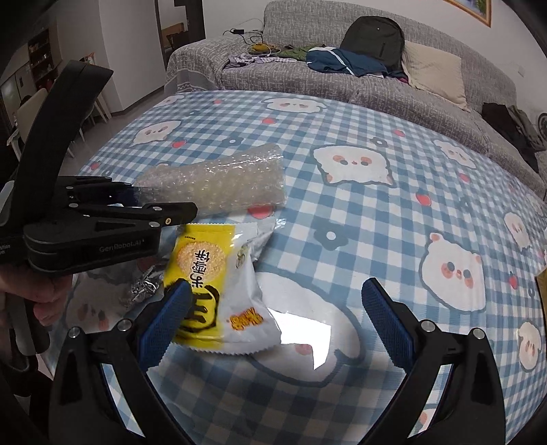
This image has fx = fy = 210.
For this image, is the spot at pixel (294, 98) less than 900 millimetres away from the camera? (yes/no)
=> Yes
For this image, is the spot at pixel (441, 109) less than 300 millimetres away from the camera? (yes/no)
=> No
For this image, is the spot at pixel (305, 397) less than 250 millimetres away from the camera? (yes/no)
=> Yes
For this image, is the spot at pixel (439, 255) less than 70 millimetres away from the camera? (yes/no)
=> No
